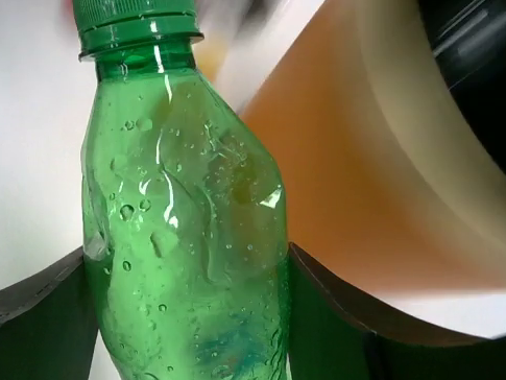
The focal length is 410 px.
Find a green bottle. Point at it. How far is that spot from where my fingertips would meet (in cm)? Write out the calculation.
Where the fingertips would meet: at (193, 250), depth ≈ 14.9 cm
Green bottle: at (185, 262), depth ≈ 10.0 cm
Ahead = object depth - fingertip depth = 10.0 - 14.9 = -4.9 cm
Right of the fingertips ≈ 0.0 cm
Down from the fingertips ≈ -0.2 cm
Distance = √(ahead² + right² + down²) = √((-4.9)² + 0.0² + (-0.2)²) = 4.9 cm
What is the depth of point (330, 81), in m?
0.203
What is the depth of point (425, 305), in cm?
44.0
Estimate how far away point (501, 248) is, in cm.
17.3
